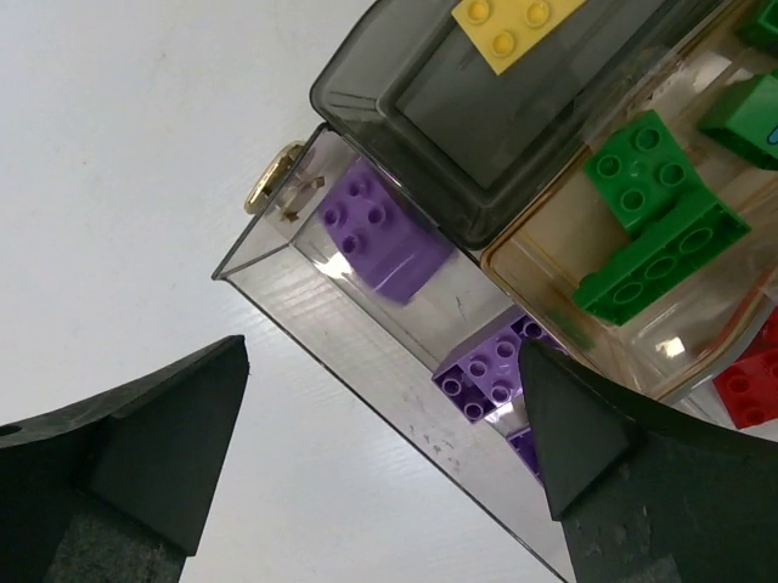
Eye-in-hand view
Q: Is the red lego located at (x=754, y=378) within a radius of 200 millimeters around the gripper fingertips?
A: yes
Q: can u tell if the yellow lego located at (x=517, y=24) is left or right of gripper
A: right
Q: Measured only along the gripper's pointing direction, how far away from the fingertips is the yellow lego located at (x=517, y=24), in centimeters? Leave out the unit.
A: 11.9
